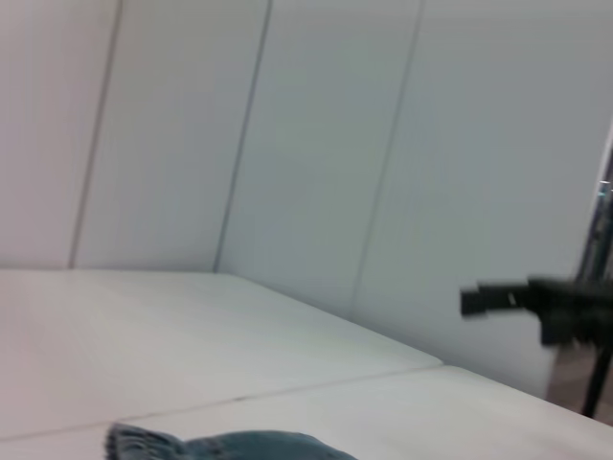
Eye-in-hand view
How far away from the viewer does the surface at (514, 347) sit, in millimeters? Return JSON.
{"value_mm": 957}
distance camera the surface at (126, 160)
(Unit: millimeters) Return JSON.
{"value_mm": 1124}
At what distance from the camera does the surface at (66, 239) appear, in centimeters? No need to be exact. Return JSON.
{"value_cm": 108}
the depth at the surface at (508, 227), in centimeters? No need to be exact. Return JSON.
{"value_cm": 98}
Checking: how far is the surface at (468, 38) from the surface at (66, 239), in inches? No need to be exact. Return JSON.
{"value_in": 32}
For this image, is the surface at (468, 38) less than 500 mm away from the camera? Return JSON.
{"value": false}
